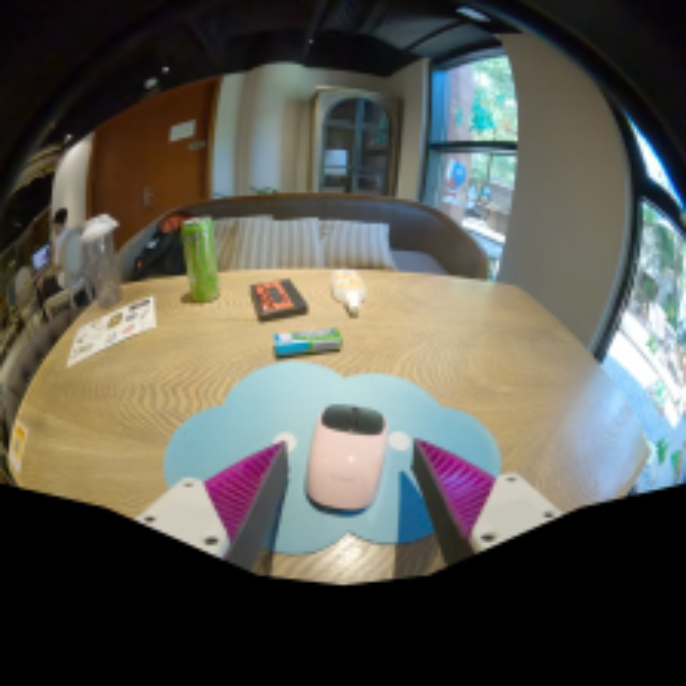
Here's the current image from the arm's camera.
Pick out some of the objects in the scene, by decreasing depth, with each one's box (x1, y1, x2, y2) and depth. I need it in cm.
1. glass door cabinet: [309, 89, 398, 196], 194.6 cm
2. gray sofa: [116, 193, 487, 282], 139.1 cm
3. striped cushion: [214, 217, 239, 273], 121.5 cm
4. striped cushion: [322, 220, 398, 270], 119.2 cm
5. striped cushion: [230, 217, 325, 270], 112.1 cm
6. white bottle: [331, 270, 368, 315], 45.2 cm
7. black and red box: [251, 279, 309, 322], 42.5 cm
8. green can: [181, 217, 220, 303], 37.1 cm
9. blue and green box: [273, 328, 343, 358], 32.5 cm
10. blue cloud-shaped mat: [165, 361, 502, 554], 26.6 cm
11. pink computer mouse: [306, 404, 386, 511], 18.3 cm

